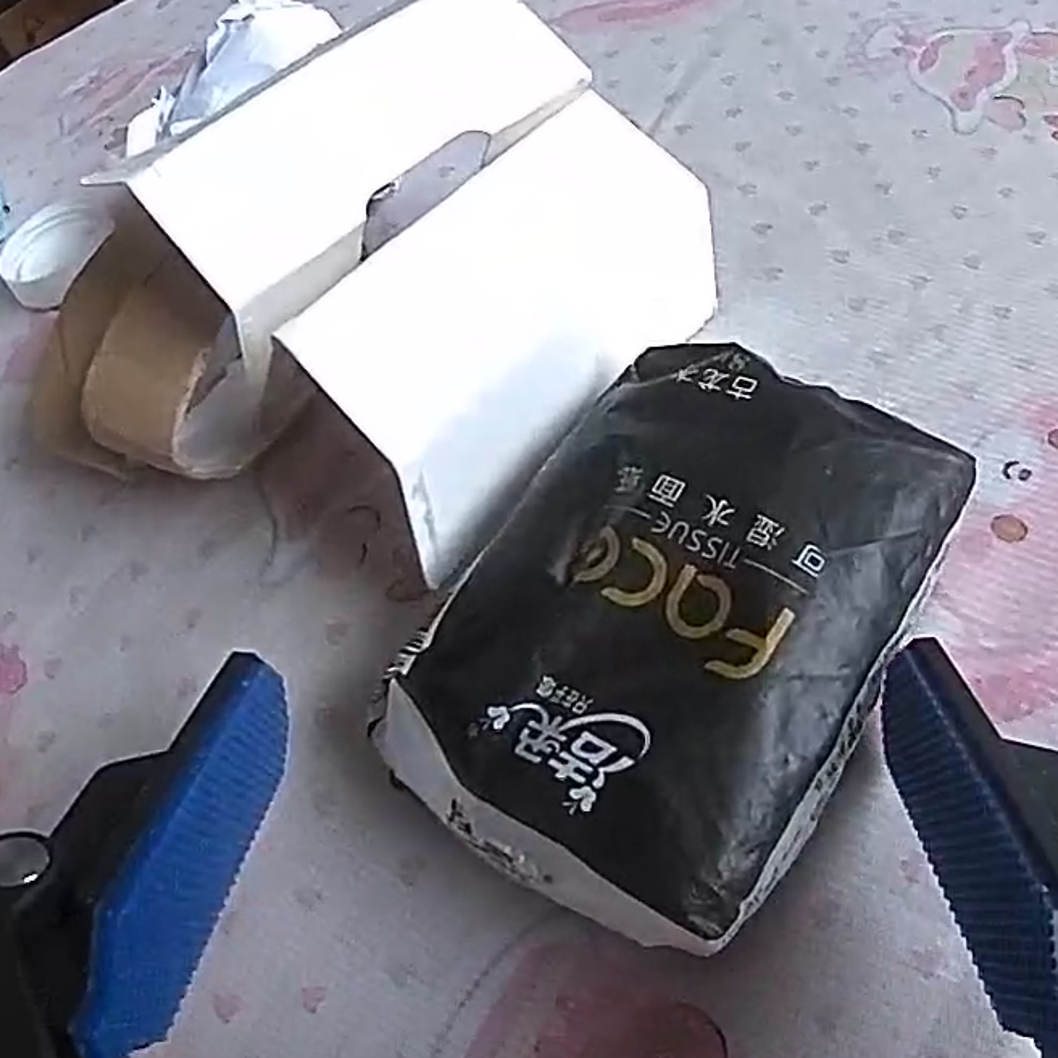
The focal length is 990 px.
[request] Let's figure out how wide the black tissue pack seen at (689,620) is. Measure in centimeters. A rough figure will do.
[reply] approx. 5 centimeters
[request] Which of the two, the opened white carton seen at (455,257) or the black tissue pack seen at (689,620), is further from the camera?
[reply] the opened white carton
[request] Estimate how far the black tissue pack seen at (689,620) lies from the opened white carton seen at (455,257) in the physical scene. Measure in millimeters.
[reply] approx. 61 millimeters
